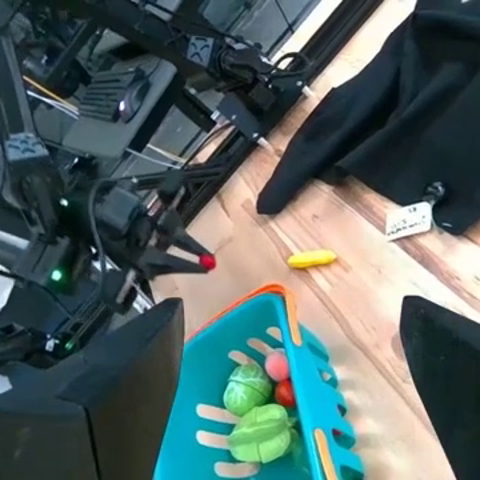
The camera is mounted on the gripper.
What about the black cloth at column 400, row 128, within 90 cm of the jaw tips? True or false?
True
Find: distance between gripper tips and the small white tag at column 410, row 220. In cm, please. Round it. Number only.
36
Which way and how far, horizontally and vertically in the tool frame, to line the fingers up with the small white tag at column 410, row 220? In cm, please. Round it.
right 15, down 8
